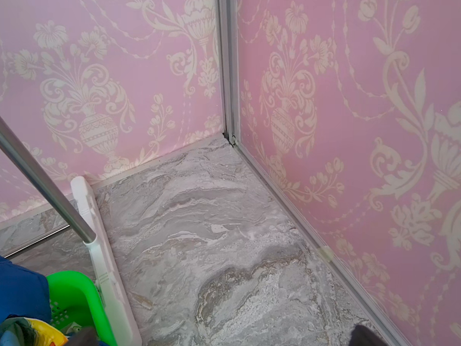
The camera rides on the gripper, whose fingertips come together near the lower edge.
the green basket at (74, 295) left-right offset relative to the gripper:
0.224 meters to the left
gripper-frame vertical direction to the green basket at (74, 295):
down
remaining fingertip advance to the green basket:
0.224 meters
